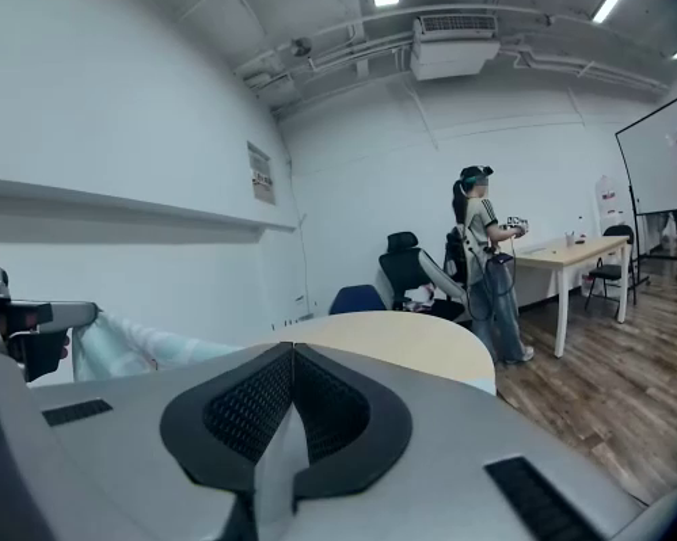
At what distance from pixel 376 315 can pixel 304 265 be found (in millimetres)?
1409

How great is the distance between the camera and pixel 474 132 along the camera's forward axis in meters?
1.838

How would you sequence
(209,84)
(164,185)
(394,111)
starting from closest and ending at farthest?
1. (164,185)
2. (209,84)
3. (394,111)

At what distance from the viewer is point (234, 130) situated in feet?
3.910

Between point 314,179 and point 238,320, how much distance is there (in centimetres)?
170.4

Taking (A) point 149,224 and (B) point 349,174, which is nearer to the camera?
(A) point 149,224

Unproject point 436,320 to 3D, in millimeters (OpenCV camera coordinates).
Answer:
(425, 222, 882)

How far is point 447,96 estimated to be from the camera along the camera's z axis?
1805 millimetres

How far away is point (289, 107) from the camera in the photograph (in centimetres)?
190.4

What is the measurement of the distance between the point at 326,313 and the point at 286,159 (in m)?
1.883

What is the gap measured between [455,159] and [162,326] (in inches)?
110.25

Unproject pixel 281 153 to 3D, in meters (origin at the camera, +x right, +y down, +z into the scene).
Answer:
(-0.624, -1.334, 2.050)

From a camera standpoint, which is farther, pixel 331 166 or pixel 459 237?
pixel 331 166

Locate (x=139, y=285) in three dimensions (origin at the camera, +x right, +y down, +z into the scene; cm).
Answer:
(-84.6, 9.7, 64.4)

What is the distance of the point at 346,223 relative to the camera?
220.7cm

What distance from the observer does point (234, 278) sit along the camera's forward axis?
131.6cm

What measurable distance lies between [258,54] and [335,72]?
106.1 centimetres

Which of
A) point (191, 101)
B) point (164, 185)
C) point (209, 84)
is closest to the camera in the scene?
point (164, 185)

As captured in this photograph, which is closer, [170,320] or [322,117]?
[170,320]

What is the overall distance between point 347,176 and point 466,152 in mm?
1344

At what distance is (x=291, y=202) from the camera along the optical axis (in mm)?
2130

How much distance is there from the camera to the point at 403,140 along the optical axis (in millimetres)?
1973

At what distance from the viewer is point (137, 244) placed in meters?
0.641
